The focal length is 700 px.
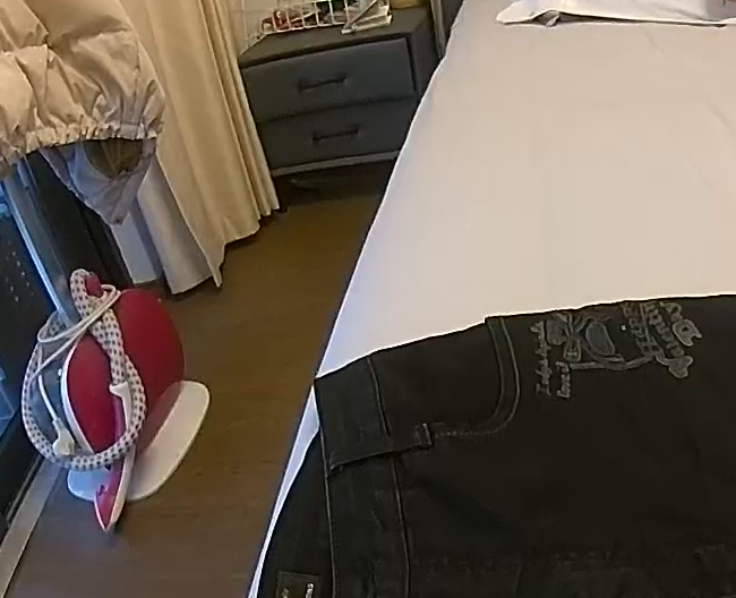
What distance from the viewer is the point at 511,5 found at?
1467mm

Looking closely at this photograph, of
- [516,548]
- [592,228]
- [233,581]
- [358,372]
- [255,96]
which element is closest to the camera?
[516,548]

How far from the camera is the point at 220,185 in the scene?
1.844m

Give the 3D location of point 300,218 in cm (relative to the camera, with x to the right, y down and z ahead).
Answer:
(-20.4, -24.4, 208.9)

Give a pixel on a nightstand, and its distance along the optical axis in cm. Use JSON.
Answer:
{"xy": [330, 86], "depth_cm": 183.0}

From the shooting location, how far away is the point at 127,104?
103.4 cm

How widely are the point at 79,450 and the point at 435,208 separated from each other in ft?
2.858

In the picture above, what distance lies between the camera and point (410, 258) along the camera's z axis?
1.875ft

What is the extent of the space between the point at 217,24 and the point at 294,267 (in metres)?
0.692

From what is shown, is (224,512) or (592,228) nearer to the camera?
(592,228)

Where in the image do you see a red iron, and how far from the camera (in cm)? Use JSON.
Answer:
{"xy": [116, 392], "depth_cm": 118.9}

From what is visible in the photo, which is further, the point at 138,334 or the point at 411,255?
the point at 138,334

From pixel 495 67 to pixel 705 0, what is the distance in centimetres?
57.5

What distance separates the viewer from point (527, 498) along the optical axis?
0.988 ft

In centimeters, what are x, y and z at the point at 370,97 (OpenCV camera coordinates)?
(-1.3, -53.8, 183.5)

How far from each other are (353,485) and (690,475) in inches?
6.31

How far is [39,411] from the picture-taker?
1194 mm

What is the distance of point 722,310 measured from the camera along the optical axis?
39.5 cm

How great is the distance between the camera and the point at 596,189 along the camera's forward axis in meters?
0.616
